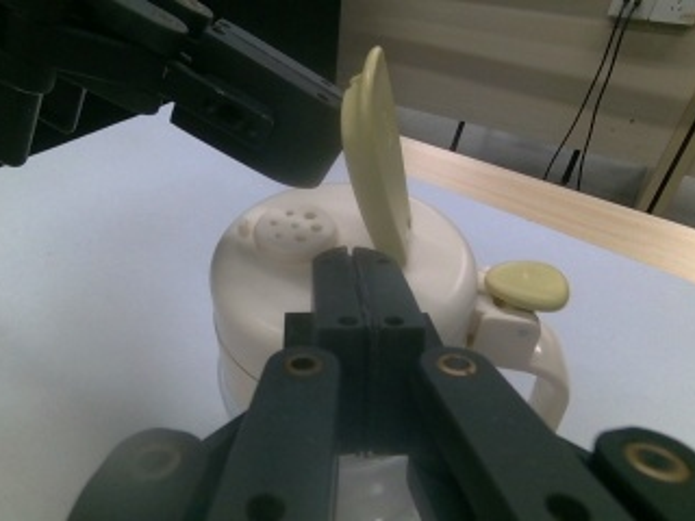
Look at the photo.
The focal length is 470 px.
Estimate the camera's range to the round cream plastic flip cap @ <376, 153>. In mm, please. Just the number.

111

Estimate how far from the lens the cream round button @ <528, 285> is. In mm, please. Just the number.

131

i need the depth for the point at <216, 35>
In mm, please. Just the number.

104

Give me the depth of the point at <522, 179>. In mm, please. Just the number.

441

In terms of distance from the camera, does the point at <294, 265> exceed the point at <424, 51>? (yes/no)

no

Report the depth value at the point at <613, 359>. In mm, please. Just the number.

254

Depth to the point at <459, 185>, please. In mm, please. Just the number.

430

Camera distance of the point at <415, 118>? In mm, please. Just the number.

1844

